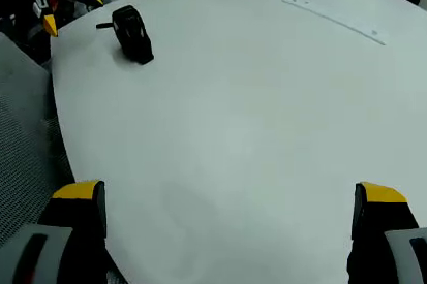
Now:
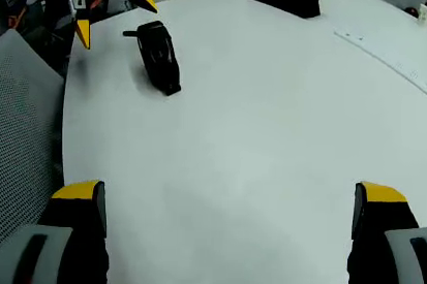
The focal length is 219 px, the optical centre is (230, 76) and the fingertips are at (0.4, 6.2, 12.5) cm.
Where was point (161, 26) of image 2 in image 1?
[132, 8]
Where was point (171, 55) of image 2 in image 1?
[142, 31]
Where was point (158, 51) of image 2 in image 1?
[132, 28]
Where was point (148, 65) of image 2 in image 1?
[123, 43]
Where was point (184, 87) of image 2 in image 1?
[156, 56]
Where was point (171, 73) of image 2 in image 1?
[144, 47]
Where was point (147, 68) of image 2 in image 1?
[123, 47]
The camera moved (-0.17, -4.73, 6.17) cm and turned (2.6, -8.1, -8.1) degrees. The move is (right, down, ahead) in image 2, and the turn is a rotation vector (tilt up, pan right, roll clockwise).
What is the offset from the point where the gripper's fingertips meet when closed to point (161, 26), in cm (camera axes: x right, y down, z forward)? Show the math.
In image 1: (132, 8)
Lens distortion: too large to triangulate
Depth ~ 32.6 cm
Right of the camera ~ -10.7 cm
Down from the camera ~ -7.9 cm
From the fingertips = (right, down, depth) - fingertips = (-10.7, -7.9, 32.6) - (0.4, 6.2, 12.5) = (-11.1, -14.1, 20.1) cm
Between the fingers? no
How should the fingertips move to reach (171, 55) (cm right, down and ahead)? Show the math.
In image 1: (142, 31)
Lens distortion: too large to triangulate
Depth ~ 30.9 cm
Right of the camera ~ -8.6 cm
Down from the camera ~ -3.1 cm
From the fingertips = (right, down, depth) - fingertips = (-8.6, -3.1, 30.9) - (0.4, 6.2, 12.5) = (-9.0, -9.3, 18.4) cm
Between the fingers? no
